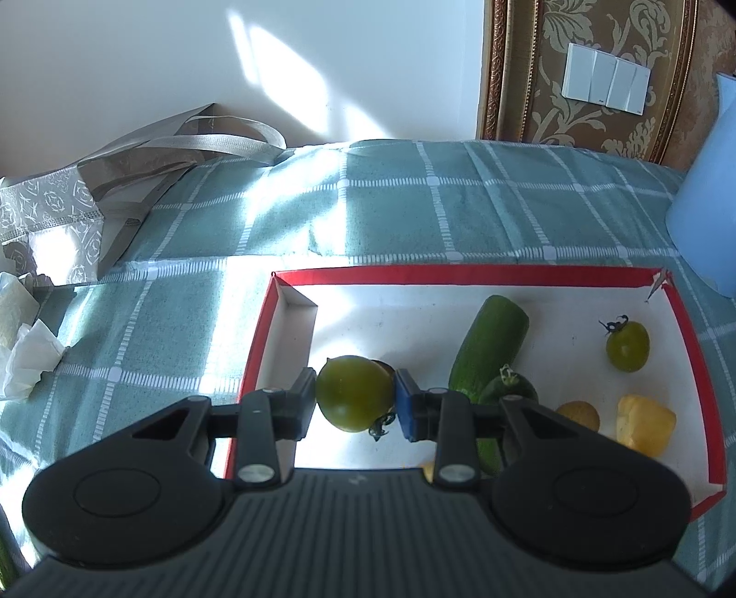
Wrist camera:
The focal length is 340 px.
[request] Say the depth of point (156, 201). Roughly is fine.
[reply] 355mm
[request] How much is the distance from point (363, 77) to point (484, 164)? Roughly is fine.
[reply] 260mm
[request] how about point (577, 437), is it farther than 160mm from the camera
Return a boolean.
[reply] false
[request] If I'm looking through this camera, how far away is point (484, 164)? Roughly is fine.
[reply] 348mm
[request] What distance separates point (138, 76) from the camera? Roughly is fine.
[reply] 415mm
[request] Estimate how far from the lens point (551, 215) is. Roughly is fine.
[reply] 293mm
